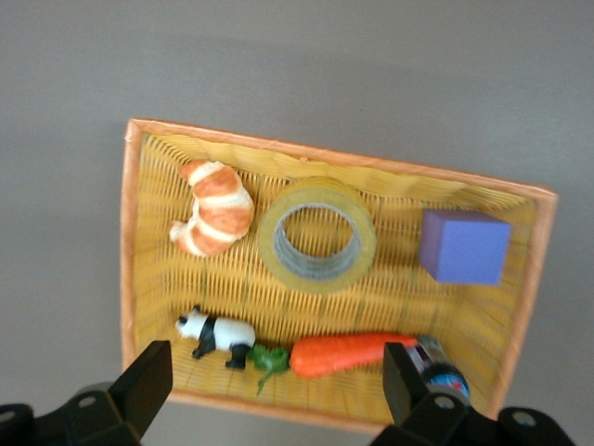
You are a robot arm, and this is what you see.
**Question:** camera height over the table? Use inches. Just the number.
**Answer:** 15.5

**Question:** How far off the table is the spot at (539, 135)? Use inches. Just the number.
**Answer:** 0.0

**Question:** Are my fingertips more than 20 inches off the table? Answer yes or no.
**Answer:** no

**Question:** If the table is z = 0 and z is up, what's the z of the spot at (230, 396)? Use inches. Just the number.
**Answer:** 2.4

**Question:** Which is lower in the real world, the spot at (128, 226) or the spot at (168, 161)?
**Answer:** spot at (168, 161)

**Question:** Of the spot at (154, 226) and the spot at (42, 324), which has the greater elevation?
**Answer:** spot at (154, 226)

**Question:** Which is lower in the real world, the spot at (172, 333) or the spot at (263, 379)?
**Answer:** spot at (172, 333)

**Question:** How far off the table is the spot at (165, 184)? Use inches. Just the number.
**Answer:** 1.0

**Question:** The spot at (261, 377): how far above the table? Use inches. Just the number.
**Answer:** 1.6

